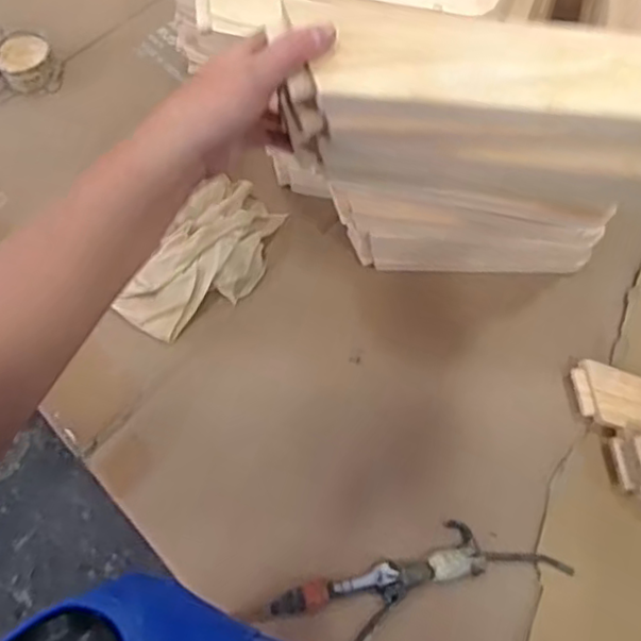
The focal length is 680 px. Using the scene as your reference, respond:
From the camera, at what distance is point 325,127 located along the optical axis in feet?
1.320

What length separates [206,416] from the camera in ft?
2.915

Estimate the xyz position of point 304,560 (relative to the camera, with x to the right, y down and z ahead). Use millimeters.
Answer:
(-13, 251, 845)

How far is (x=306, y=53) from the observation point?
0.359m

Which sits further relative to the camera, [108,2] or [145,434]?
[108,2]

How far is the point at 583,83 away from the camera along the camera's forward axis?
35.3 centimetres

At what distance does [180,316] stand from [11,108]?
44.4cm

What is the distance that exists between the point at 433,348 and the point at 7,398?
22.18 inches

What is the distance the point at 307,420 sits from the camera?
883mm

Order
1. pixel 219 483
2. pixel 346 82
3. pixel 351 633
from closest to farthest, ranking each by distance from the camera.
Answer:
pixel 346 82 → pixel 351 633 → pixel 219 483

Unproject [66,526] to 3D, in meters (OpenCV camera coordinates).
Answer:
(-0.500, 0.382, 1.530)

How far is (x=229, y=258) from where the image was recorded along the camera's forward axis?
877mm

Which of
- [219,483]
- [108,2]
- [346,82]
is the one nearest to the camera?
[346,82]

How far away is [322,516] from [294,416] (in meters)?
0.114

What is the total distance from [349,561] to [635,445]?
1.125ft

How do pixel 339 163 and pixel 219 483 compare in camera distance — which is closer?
pixel 339 163

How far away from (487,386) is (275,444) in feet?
0.866

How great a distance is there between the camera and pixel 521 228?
0.701m

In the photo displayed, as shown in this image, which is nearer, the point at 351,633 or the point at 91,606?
the point at 91,606

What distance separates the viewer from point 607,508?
0.834 m

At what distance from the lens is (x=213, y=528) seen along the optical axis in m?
0.862

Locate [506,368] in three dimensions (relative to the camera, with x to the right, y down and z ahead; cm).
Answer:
(22.9, 4.9, 85.2)

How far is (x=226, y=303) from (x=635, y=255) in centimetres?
54.0
